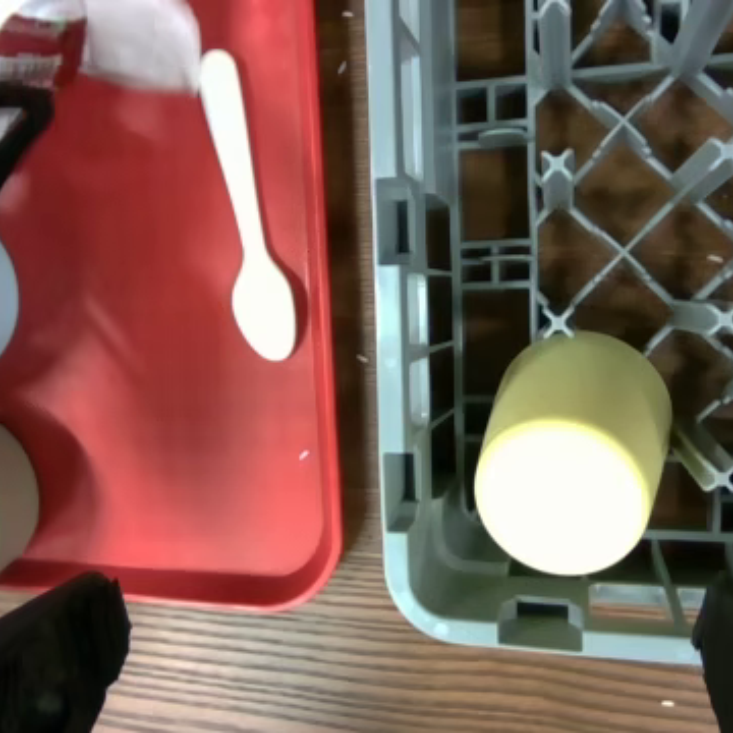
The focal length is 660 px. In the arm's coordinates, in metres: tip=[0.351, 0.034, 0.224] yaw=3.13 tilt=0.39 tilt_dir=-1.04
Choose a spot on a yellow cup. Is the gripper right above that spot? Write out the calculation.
Yellow cup: at (573, 448)
Where the gripper would land: (489, 433)
Gap right in the image ≈ 0.027 m
Gap up in the image ≈ -0.003 m
Image right, in the arm's axes = (cos(yaw), sin(yaw)) = (cos(3.13), sin(3.13)) = (-1.000, 0.012)
Image up, in the arm's axes = (-sin(yaw), cos(yaw)) = (-0.012, -1.000)
Move = gap right × image right + gap up × image up = 0.027 × (-1.000, 0.012) + (-0.003) × (-0.012, -1.000) = (-0.027, 0.003) m
Target = tip + move = (0.351, 0.034) + (-0.027, 0.003) = (0.324, 0.037) m
Length of the move = √((-0.027)² + 0.003²) = 0.027 m
Lined up (within 0.02 m)? 0.027 ≥ 0.02, so no
